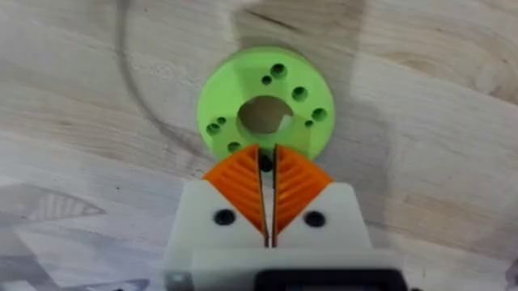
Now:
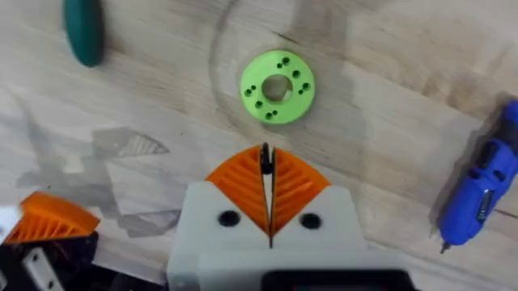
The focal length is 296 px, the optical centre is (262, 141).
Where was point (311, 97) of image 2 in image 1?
[328, 130]
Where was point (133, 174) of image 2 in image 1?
[60, 241]
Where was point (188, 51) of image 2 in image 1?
[95, 58]
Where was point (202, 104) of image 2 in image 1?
[141, 144]
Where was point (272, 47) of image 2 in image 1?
[249, 41]
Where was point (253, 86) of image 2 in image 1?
[221, 118]
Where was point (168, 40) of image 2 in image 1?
[53, 39]
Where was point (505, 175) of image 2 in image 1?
out of view
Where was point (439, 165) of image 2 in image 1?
out of view
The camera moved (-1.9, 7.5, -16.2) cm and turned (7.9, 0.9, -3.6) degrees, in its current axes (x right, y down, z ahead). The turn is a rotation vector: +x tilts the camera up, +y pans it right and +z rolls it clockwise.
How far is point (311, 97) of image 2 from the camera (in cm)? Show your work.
Same point in image 1: (328, 130)
Lens distortion: small
Without the rotation = (328, 130) rotated by (-7.9, -0.9, 3.6) degrees = (323, 175)
Shift in y = 175 − 97 = 78 px
Pixels from centre = 175 − 141 = 34 px
Depth = (focal length × move down − pixels from centre × move ahead) ÷ shift = (296 × 7.5 − 34 × (-16.2)) ÷ 78 = (2220 − (-550.8)) ÷ 78 = 2770.8 ÷ 78 = 35.5 cm
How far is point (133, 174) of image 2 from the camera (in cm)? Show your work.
Same point in image 1: (60, 241)
Lens distortion: small
Without the rotation = (60, 241) rotated by (-7.9, -0.9, 3.6) degrees = (34, 276)
Shift in y = 276 − 174 = 102 px
Pixels from centre = 276 − 141 = 135 px
Depth = (focal length × move down − pixels from centre × move ahead) ÷ shift = (296 × 7.5 − 135 × (-16.2)) ÷ 102 = (2220 − (-2187)) ÷ 102 = 4407 ÷ 102 = 43.2 cm
